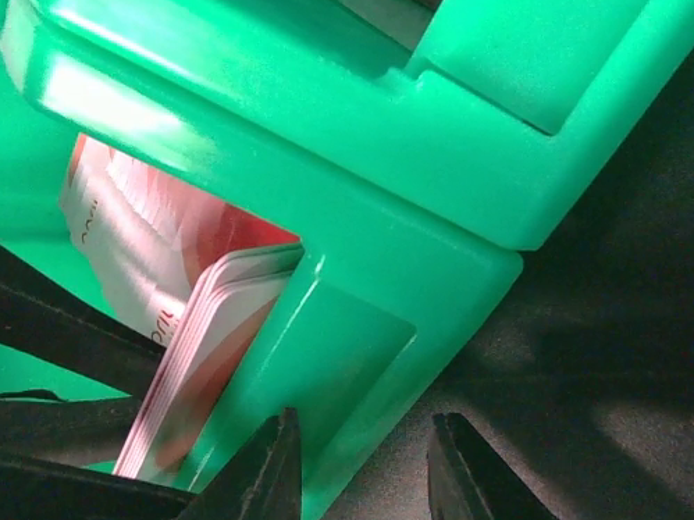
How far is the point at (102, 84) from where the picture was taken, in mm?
Depth: 66 mm.
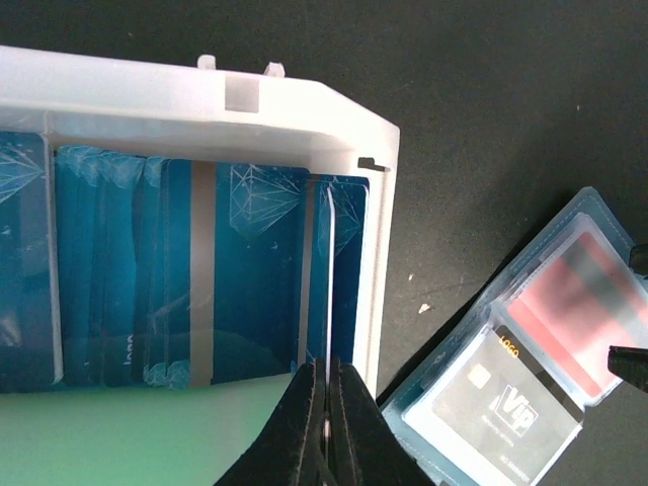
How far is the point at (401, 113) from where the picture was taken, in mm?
Depth: 168 mm.
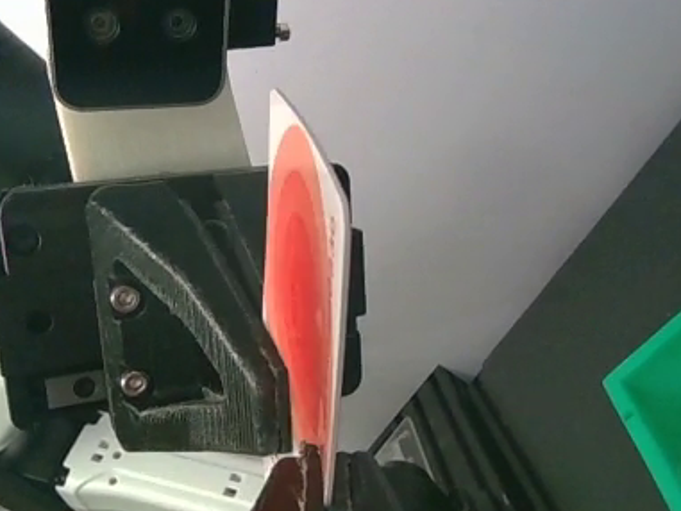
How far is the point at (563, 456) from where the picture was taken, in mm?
Depth: 535 mm.
